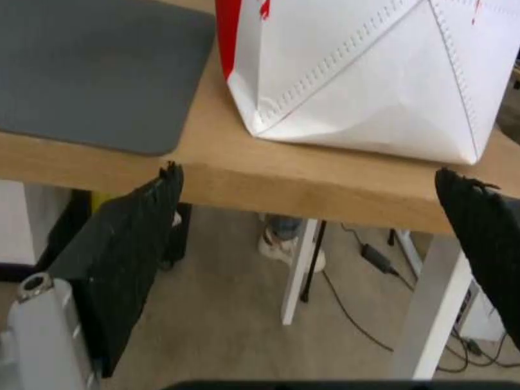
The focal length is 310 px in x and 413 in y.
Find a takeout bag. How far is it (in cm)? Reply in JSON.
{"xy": [379, 48], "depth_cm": 20.5}
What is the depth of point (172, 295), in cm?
106.6
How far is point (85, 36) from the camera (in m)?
0.302
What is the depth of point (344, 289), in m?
1.304
